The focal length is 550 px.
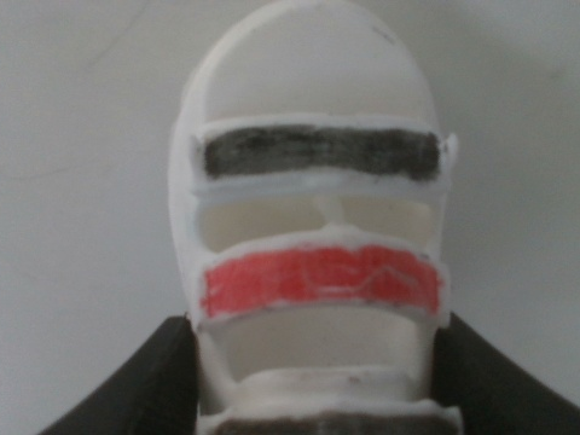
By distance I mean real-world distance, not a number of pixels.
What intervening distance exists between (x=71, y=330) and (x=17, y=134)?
5.1cm

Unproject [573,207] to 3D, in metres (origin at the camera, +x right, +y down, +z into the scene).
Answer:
(0.076, -0.003, 0.146)

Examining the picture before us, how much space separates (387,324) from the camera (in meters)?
0.091

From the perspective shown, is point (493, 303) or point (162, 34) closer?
point (162, 34)

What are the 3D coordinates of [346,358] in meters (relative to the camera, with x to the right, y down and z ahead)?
(0.009, 0.023, 0.088)

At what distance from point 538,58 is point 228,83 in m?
0.085

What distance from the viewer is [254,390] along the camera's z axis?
86 millimetres

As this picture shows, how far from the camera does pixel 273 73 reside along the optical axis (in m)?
0.095

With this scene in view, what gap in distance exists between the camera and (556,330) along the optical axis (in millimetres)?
153

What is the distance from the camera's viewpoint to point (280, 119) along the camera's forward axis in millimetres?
90

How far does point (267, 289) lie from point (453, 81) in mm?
80

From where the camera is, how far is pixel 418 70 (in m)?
0.131

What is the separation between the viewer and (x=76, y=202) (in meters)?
0.137

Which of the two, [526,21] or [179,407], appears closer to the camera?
[179,407]

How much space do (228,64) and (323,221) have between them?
0.032m

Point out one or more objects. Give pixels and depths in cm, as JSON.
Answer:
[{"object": "white shoe", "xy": [315, 157], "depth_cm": 8.9}]

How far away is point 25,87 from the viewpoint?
13.1 centimetres

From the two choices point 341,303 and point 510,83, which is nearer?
point 341,303
